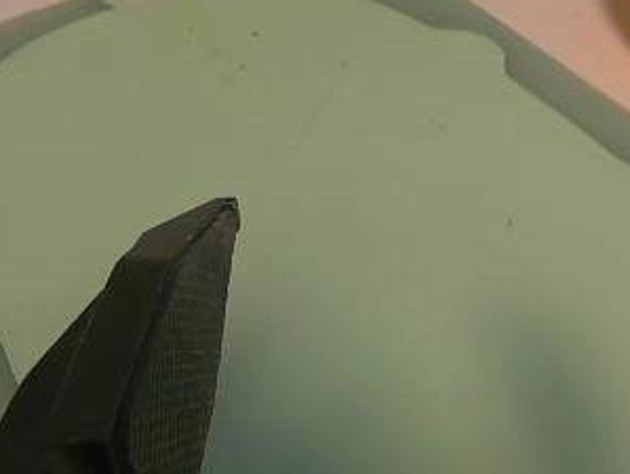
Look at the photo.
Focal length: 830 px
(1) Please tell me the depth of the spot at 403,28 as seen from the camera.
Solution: Approximately 31.9 centimetres.
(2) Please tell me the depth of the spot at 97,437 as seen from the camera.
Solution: Approximately 8.3 centimetres.
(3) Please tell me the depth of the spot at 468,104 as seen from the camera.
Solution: Approximately 28.4 centimetres.
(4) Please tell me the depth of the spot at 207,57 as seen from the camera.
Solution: Approximately 30.8 centimetres.
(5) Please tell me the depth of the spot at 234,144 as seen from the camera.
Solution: Approximately 27.3 centimetres.
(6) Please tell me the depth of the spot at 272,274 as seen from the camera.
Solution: Approximately 23.3 centimetres.
